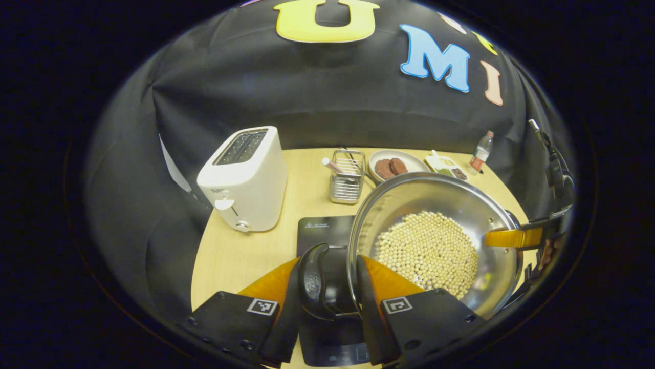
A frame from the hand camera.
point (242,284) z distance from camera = 24.3 cm
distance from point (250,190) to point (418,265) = 29.1 cm
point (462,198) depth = 21.6 cm
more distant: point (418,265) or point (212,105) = point (212,105)
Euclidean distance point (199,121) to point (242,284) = 63.8 cm
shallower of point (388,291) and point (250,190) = point (388,291)
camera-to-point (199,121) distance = 43.7 cm
